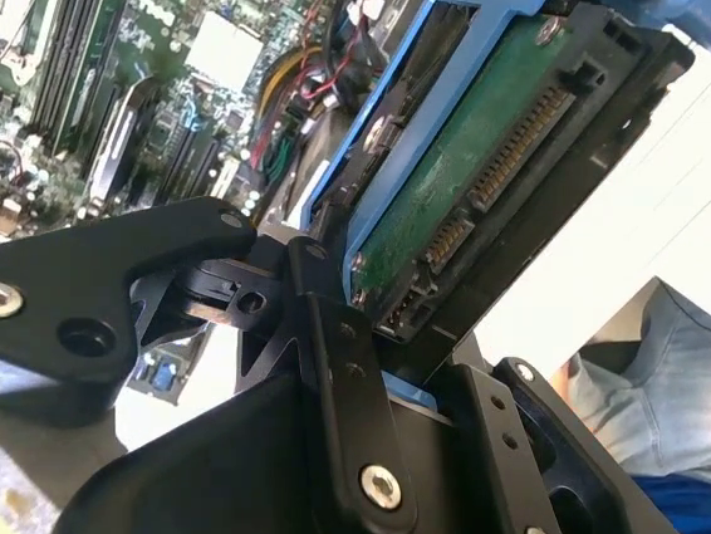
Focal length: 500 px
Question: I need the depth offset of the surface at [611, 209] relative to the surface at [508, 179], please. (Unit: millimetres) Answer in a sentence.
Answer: Seen from the camera, the surface at [611, 209] lies further off than the surface at [508, 179] by about 383 mm.

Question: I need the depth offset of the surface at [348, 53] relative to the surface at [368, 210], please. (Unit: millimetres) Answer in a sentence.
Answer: Seen from the camera, the surface at [348, 53] lies further off than the surface at [368, 210] by about 196 mm.

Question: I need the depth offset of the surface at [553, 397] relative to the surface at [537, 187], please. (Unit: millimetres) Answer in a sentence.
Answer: Seen from the camera, the surface at [553, 397] lies further off than the surface at [537, 187] by about 25 mm.

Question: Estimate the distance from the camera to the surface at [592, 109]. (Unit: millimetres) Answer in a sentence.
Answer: The camera is separated from the surface at [592, 109] by 84 mm.

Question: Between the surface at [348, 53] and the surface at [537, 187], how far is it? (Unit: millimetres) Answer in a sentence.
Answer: The real-world distance between the surface at [537, 187] and the surface at [348, 53] is approximately 268 mm.

